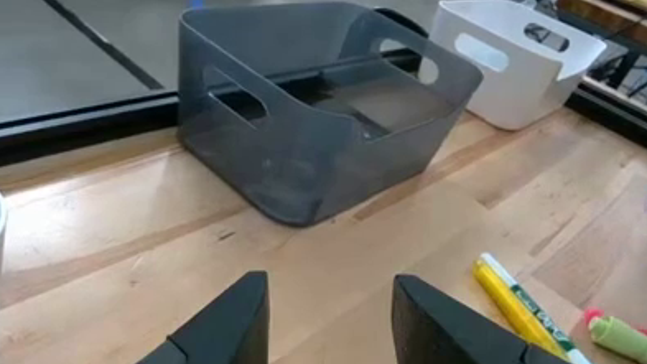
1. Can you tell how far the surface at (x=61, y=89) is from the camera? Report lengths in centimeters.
204.9 cm
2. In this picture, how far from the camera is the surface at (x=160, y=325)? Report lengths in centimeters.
23.8 cm
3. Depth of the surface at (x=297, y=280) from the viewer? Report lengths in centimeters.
28.9 cm
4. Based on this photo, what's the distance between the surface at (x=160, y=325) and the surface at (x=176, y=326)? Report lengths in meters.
0.008 m
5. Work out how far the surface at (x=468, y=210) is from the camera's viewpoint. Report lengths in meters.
0.405 m
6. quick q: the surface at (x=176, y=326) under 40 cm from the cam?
yes
